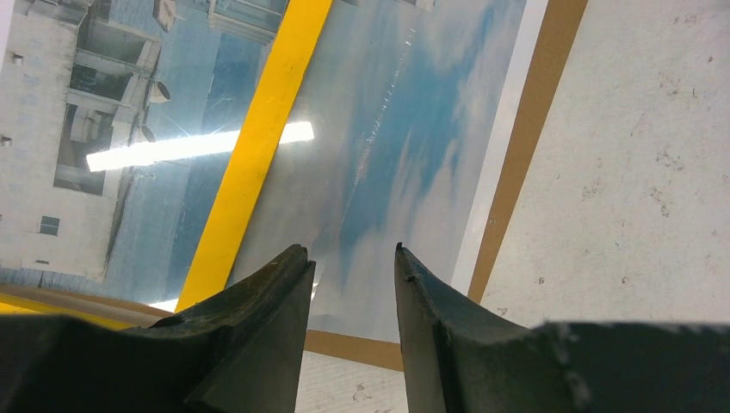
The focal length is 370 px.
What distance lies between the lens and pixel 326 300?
0.778 feet

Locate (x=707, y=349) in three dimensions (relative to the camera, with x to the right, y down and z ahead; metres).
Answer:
(0.029, 0.012, 0.032)

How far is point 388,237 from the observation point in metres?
0.241

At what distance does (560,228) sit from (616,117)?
0.303ft

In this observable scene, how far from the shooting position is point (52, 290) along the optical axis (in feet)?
0.666

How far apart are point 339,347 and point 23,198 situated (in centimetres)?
19.6

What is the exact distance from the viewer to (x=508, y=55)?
0.245 meters

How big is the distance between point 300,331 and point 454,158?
0.532 feet

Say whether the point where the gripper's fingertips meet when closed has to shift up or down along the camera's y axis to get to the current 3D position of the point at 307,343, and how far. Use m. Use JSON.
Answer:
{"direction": "down", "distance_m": 0.068}

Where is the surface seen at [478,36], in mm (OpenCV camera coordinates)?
(74, -112, 238)

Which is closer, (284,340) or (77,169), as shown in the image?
(284,340)

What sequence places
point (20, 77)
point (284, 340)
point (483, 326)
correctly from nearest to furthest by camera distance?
point (483, 326), point (284, 340), point (20, 77)

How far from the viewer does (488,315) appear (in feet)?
0.264

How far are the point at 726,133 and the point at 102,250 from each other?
18.06 inches

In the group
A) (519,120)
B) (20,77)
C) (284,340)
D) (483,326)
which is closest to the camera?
(483,326)

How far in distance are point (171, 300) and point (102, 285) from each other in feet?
0.125

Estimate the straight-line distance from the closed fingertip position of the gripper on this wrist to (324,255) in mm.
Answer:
87

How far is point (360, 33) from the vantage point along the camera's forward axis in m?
0.221

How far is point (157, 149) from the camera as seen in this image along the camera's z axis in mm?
206

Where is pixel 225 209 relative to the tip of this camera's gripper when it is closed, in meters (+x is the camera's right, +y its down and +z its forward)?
(-0.068, -0.018, 0.050)

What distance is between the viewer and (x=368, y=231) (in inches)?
9.35

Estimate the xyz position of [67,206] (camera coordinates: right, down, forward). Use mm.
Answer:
(-160, -3, 200)

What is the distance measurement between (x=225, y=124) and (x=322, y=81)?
0.061 meters

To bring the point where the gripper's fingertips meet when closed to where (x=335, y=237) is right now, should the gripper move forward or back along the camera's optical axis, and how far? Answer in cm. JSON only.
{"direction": "forward", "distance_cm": 8.4}

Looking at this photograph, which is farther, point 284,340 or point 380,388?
point 380,388

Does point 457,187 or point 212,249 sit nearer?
point 212,249

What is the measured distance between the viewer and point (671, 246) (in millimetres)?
301
